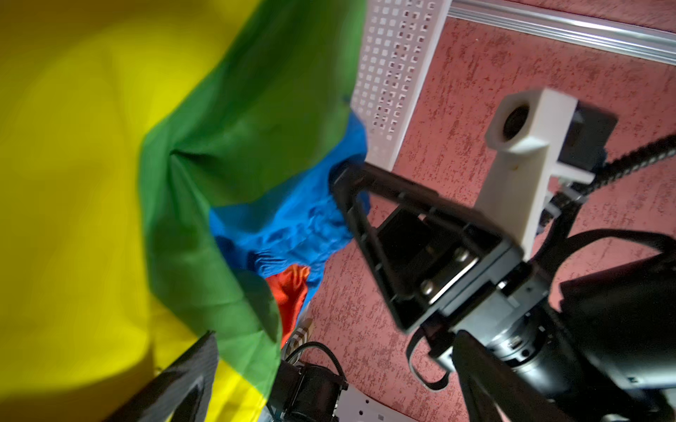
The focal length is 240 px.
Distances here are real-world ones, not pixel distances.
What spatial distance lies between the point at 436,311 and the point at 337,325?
65.7cm

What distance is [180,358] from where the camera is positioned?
3.01 inches

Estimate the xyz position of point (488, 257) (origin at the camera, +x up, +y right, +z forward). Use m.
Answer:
(-0.020, 0.069, 0.107)

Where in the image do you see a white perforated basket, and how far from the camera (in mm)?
(395,72), 315 mm

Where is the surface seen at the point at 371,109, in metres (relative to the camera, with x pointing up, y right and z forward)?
(0.136, 0.052, 0.347)

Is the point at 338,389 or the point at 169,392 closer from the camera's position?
the point at 169,392

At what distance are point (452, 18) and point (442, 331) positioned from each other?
2.294 ft

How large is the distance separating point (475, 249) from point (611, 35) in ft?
2.350

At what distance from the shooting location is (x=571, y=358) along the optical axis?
6.04 inches

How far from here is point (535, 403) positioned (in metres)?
0.061

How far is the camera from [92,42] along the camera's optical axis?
52mm

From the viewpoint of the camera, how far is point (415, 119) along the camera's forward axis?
614 mm

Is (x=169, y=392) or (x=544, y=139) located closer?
(x=169, y=392)

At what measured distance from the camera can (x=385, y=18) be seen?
30.6cm

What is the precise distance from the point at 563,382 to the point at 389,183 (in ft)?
0.560

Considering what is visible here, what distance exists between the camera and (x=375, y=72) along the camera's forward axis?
0.331 meters

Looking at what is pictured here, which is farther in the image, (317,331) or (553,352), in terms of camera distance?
(317,331)

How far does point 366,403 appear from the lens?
0.377 meters
